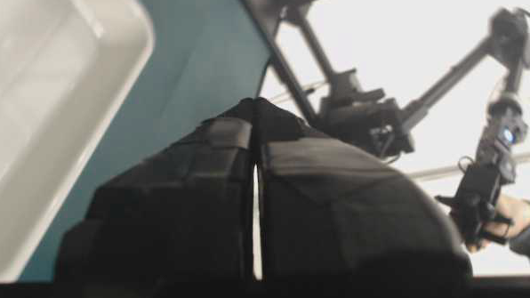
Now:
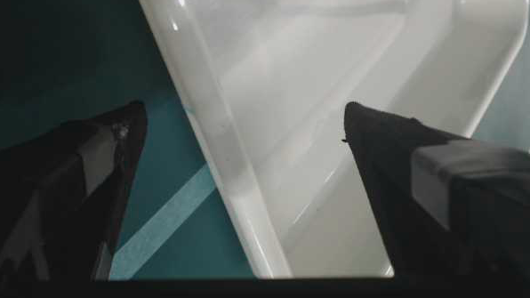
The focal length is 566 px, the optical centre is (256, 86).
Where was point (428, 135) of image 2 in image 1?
on the gripper
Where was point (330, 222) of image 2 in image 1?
[1, 216]
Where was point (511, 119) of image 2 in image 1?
[205, 106]
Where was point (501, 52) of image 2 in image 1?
[133, 62]
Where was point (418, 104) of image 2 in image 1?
[70, 117]
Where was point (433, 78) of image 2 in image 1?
[82, 96]
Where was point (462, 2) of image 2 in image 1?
[100, 36]
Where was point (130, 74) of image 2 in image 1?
out of view
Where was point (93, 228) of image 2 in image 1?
out of view
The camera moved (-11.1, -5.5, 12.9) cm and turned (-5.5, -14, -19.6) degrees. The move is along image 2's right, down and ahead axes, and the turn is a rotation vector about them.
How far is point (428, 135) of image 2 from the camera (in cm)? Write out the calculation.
In image 1: it moves with the camera, so can't triangulate
Estimated depth ≈ 12.0 cm
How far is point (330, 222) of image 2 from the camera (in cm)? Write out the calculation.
In image 1: (1, 216)
Lens distortion: small
Without the rotation = (1, 216) rotated by (5.5, 14, 19.6) degrees = (136, 91)
Parallax in x = 136 - 330 = -194 px
Pixels from centre = 136 - 256 = -120 px
Depth = (focal length × move right - pixels from centre × move ahead) / parallax = (566 × (-11.1) - (-120) × 12.9) / (-194) = (-6282.6 - (-1548)) / (-194) = -4734.6 / (-194) = 24.4 cm
